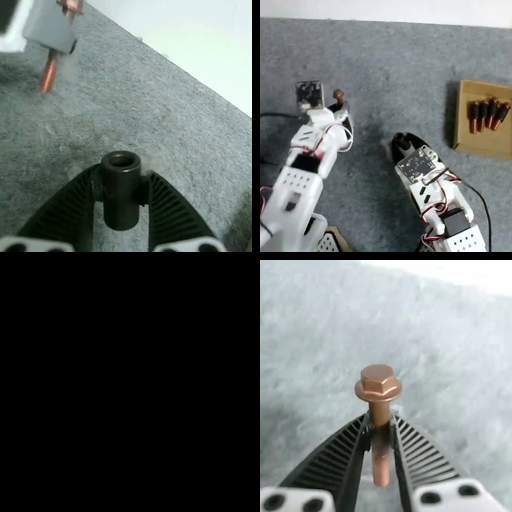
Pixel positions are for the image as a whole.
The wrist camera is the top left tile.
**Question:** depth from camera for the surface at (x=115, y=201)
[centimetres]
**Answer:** Close to 12.0 centimetres.

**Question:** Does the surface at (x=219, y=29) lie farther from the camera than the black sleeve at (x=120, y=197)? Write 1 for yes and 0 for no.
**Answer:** 1

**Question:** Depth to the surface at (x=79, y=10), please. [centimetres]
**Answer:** It's roughly 17.6 centimetres from the lens.

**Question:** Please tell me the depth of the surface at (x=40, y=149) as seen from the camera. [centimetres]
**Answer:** Maybe 22.6 centimetres.

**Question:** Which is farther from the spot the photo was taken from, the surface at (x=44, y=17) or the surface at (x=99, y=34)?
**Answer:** Looks like the surface at (x=99, y=34).

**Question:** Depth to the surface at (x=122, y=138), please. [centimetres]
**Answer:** 27.3 centimetres, roughly.

